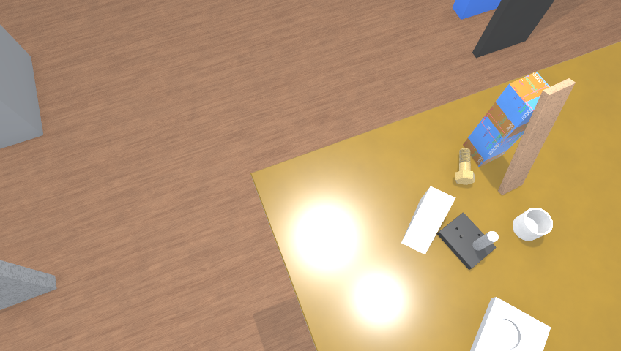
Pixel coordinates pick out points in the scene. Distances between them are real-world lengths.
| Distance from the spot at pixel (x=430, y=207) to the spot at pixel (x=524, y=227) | 16.1cm |
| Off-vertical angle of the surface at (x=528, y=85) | 90 degrees |
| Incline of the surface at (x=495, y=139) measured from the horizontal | 90 degrees |
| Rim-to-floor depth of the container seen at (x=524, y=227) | 3.9cm |
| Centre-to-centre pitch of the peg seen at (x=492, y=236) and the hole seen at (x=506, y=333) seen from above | 14.1cm |
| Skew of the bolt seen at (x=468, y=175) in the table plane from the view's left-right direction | 81 degrees |
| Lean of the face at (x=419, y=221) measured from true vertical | 53 degrees |
